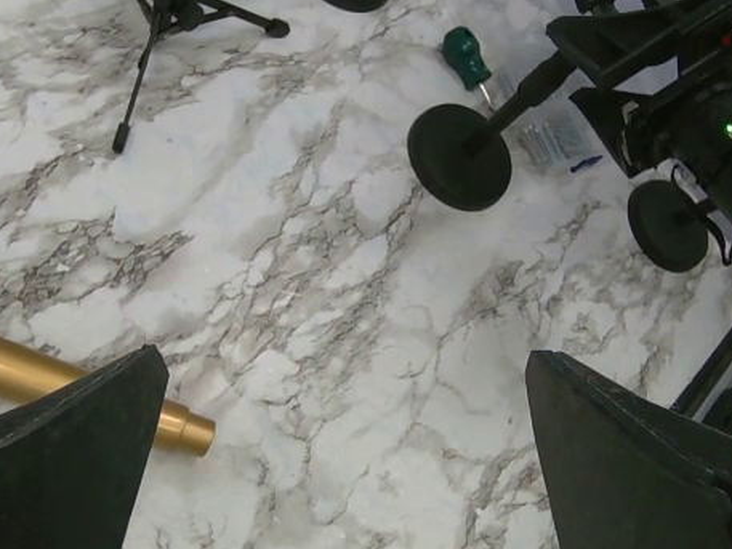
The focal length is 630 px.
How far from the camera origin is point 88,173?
17.95 inches

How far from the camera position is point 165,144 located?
48.8 centimetres

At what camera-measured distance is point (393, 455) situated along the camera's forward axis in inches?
18.84

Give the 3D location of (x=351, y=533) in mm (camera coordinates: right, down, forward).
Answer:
(-10, 186, 445)

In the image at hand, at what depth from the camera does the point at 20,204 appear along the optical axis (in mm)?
429

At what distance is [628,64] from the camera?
1.311 ft

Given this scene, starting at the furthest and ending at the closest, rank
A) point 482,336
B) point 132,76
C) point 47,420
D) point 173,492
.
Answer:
1. point 482,336
2. point 132,76
3. point 173,492
4. point 47,420

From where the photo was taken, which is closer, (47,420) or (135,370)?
(47,420)

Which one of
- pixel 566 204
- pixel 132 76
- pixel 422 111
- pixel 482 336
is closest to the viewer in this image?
pixel 132 76

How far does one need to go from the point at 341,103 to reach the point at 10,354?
1.129 feet

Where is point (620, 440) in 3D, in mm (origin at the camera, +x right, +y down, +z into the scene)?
(39, 26, 95)

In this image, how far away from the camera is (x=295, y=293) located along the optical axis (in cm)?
49.0

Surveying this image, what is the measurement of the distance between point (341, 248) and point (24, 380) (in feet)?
0.827

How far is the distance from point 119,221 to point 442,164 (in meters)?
0.286

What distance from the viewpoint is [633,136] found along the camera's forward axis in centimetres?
43.5

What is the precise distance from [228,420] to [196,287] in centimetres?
9.9

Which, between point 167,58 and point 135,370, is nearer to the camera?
point 135,370

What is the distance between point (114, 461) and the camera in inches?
4.68

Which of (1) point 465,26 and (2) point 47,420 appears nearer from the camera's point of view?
(2) point 47,420

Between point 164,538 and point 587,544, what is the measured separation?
0.353 meters

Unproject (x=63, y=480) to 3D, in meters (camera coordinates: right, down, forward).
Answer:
(-0.048, 0.033, 0.099)

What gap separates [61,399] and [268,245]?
39.0 centimetres

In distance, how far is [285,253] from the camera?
0.499 metres
